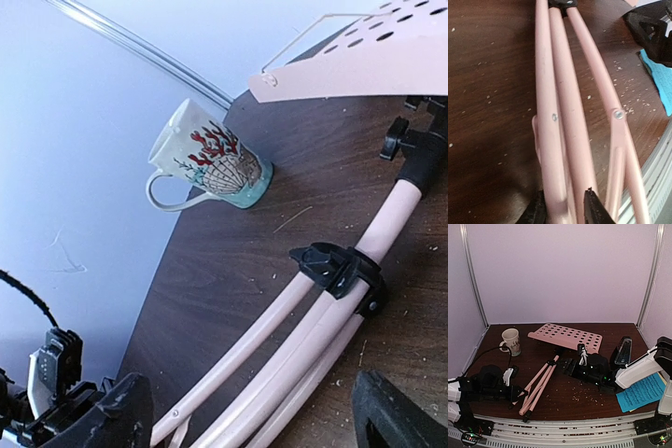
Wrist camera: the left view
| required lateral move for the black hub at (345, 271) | right |
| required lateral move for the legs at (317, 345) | right |
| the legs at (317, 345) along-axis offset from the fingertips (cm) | 5.5 |
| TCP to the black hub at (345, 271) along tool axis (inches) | 2.9 |
